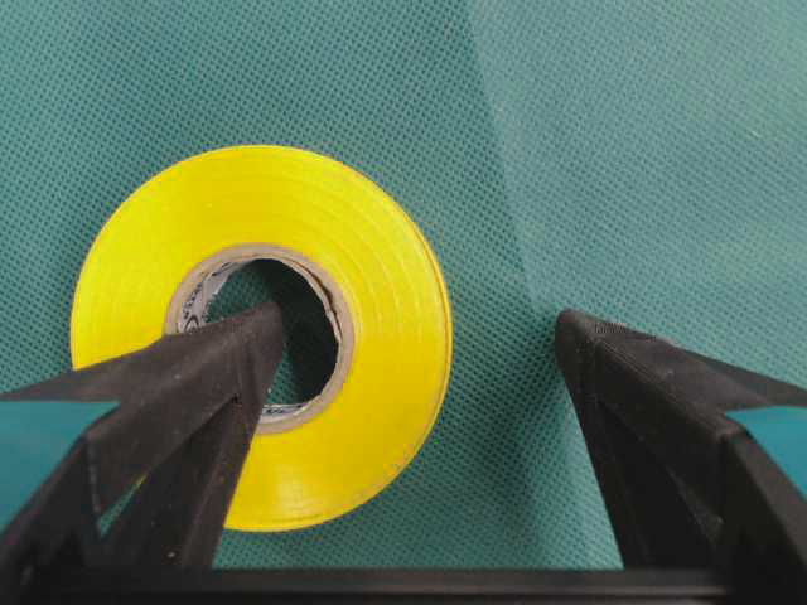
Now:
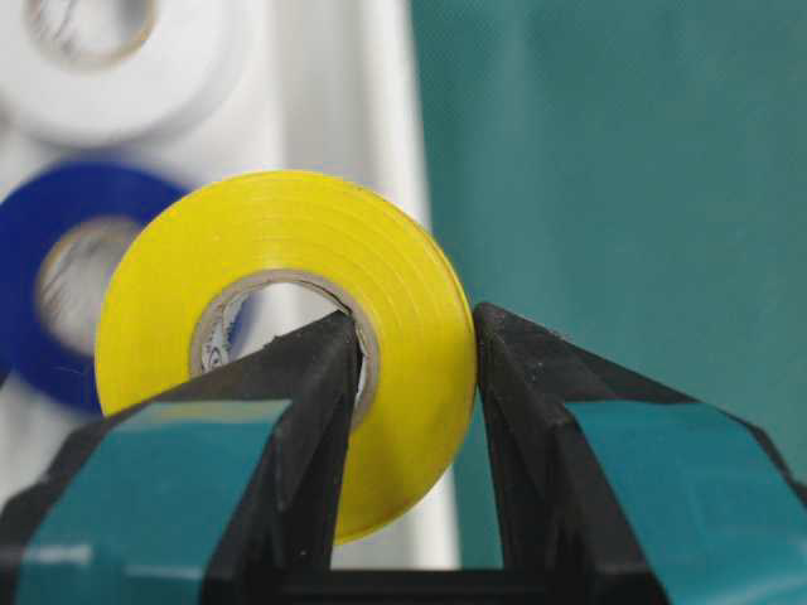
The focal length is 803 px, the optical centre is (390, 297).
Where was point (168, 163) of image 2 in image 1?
out of view
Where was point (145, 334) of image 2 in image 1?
moved
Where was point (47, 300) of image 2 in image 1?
out of view
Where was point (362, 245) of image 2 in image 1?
moved
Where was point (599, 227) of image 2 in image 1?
out of view
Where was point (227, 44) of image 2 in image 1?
out of view
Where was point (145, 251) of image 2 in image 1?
moved
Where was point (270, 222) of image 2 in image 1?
moved
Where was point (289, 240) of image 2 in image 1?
moved
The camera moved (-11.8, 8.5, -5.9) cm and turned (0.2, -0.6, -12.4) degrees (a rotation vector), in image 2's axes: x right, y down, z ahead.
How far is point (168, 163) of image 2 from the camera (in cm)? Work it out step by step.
In image 1: out of view, so can't triangulate
Depth by eye ~ 23.2 cm
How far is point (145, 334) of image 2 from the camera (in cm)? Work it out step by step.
In image 1: it moved, so can't triangulate
Depth by eye ~ 12.9 cm
